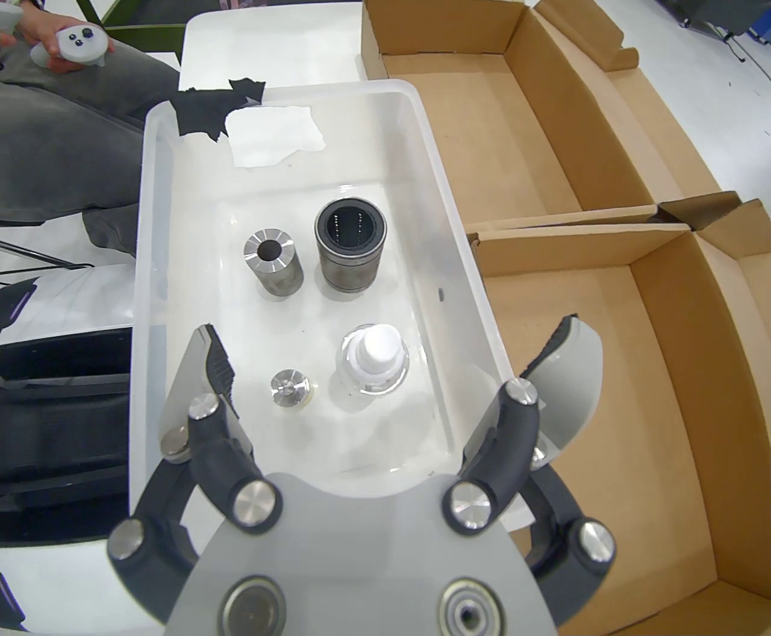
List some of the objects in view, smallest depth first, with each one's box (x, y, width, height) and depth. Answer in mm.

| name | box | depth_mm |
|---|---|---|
| small metal knob | [450, 481, 42, 49] | 56 |
| small metal knob | [233, 479, 43, 49] | 56 |
| small metal knob | [107, 518, 38, 43] | 61 |
| small metal knob | [579, 520, 37, 43] | 62 |
| small metal knob | [505, 378, 33, 28] | 84 |
| small metal knob | [270, 369, 41, 39] | 190 |
| hollow metal cylinder | [244, 229, 60, 67] | 225 |
| hollow metal cylinder | [315, 198, 72, 95] | 238 |
| white plastic bin | [130, 80, 383, 425] | 274 |
| brown cardboard box | [362, 0, 357, 224] | 335 |

